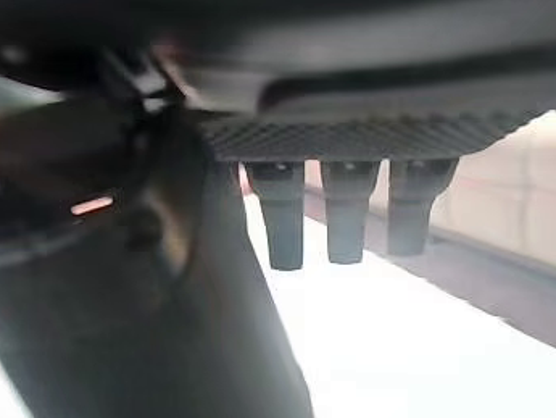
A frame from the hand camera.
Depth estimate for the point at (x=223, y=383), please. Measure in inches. 2.5
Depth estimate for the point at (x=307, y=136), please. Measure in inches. 2.9
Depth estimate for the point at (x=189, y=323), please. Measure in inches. 2.4
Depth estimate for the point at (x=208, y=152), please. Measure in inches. 2.6
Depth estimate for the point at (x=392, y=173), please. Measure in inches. 5.0
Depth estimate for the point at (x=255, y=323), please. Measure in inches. 2.7
